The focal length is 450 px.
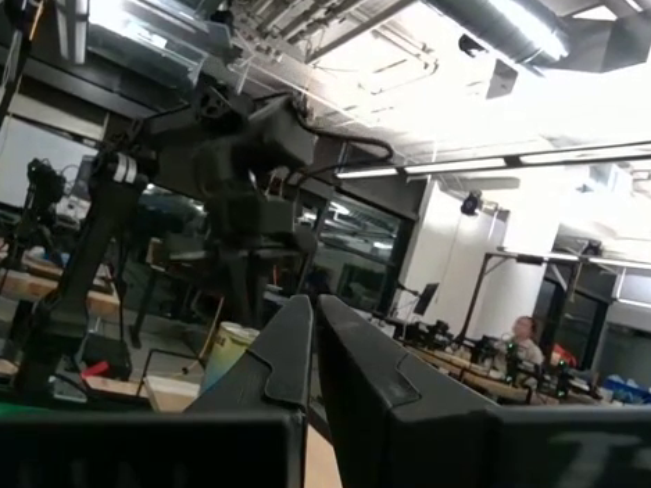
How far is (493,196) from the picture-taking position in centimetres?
462.5

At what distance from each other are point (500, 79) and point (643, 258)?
8.410 ft

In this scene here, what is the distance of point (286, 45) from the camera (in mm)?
3475

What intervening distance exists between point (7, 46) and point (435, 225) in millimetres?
4179

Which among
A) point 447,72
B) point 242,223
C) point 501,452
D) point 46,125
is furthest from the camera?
point 46,125

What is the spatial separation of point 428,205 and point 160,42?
2.973 m

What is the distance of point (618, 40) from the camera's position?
1.826 metres

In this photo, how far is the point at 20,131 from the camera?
12.760 ft

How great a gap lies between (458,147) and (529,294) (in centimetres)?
143.2

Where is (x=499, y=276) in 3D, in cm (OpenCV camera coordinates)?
(158.9, 30.2, 435.5)

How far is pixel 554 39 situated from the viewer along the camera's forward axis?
6.264ft

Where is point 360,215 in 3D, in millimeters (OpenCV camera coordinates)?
(360, -307, 4952)

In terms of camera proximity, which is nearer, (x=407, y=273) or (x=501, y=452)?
(x=501, y=452)

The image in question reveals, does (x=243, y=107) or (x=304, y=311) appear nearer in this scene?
(x=304, y=311)

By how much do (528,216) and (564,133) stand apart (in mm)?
1237

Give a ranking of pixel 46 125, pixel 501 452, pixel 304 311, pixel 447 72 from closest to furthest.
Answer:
pixel 501 452 → pixel 304 311 → pixel 447 72 → pixel 46 125

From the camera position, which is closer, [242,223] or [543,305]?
[242,223]

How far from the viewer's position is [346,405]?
0.080 meters

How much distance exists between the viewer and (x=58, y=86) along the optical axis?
4031mm

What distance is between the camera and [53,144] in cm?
400.0

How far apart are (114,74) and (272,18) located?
6.389ft

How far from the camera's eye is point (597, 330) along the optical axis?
4495 millimetres

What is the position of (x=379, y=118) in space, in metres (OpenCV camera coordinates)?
(0.470, -1.116, 4.087)
